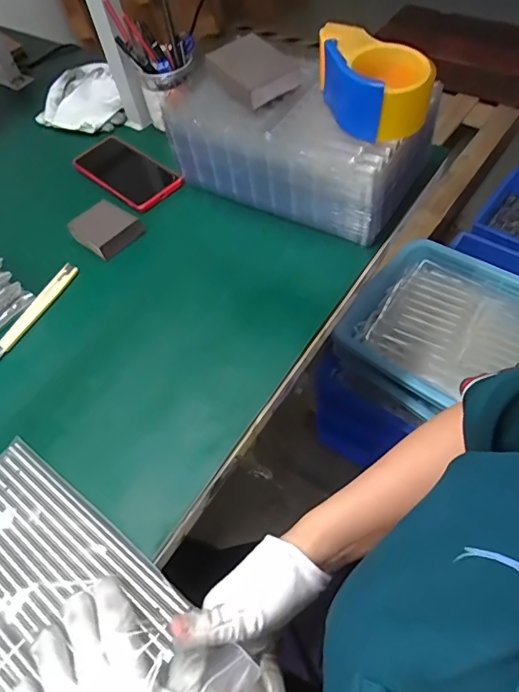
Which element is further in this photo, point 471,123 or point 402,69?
point 471,123

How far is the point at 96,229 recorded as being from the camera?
55.3cm

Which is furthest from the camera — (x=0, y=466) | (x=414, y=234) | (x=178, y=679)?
(x=414, y=234)

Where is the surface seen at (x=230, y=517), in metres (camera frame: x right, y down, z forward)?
(-0.055, 0.329, 0.907)

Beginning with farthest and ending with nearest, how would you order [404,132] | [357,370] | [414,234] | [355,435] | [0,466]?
[414,234]
[355,435]
[357,370]
[404,132]
[0,466]

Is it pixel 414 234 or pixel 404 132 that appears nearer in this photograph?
pixel 404 132

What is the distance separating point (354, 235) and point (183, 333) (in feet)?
0.724

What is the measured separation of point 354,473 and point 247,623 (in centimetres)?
79.3

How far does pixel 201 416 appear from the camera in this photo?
0.434 meters

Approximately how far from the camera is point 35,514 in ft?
1.297

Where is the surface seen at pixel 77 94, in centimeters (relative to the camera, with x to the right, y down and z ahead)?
(-27.4, -37.8, 70.9)

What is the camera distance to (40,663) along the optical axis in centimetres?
32.1

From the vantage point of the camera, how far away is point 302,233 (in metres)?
0.567

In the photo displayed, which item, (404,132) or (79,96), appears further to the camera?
(79,96)

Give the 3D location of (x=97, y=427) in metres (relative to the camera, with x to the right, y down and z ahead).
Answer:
(-0.150, 0.076, 0.439)

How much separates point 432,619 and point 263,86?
514mm

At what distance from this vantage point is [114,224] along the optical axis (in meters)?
0.555

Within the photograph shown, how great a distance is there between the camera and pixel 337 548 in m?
0.354

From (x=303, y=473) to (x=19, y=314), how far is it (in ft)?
2.606

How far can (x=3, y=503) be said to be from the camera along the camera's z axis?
0.403 meters

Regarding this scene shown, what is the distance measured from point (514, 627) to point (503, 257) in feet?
3.851

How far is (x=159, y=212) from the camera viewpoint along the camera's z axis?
0.601 metres

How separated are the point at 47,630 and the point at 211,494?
15.0 cm
